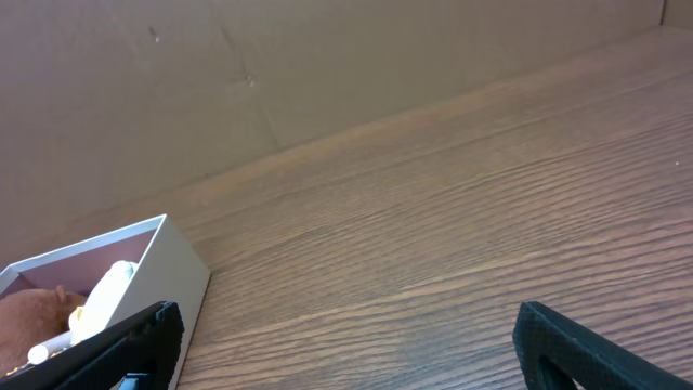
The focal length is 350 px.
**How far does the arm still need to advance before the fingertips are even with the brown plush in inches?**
7.1 in forward.

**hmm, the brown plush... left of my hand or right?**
It's left for the brown plush.

